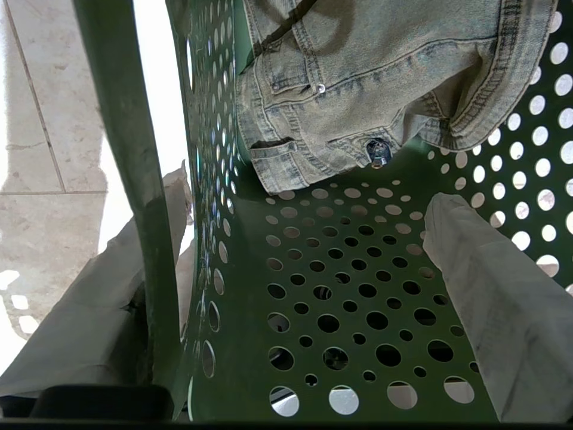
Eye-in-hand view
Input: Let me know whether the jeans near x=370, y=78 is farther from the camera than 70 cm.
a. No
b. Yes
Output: a
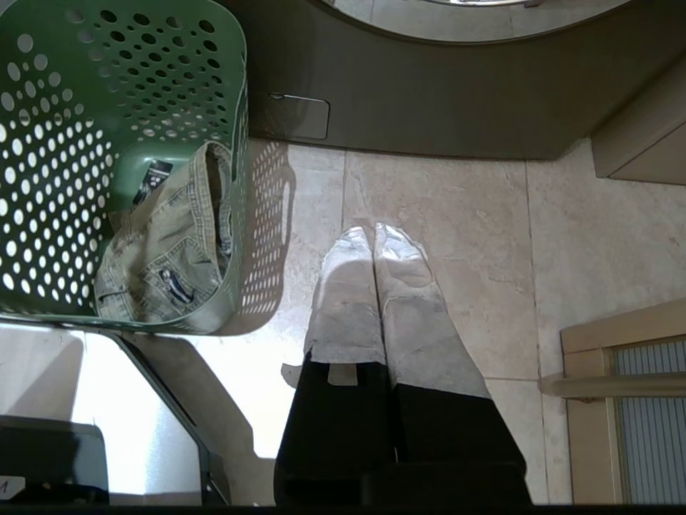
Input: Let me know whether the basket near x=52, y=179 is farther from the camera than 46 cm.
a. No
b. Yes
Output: b
